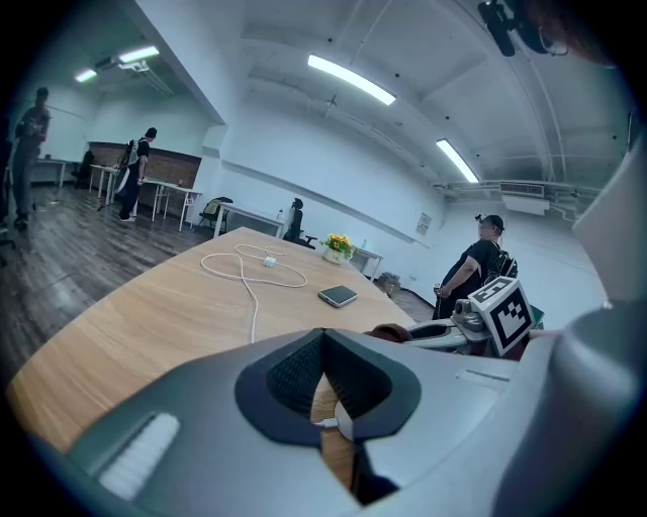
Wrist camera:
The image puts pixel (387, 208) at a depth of 3.34 meters.
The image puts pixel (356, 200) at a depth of 3.14 meters.
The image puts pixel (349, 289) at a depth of 0.56 meters.
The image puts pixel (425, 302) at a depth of 3.52 meters.
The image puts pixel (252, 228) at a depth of 2.95 meters.
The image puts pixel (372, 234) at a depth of 3.50 meters.
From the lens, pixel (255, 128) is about 2.29 meters away.
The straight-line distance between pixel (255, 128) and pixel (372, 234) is 3.37 meters.
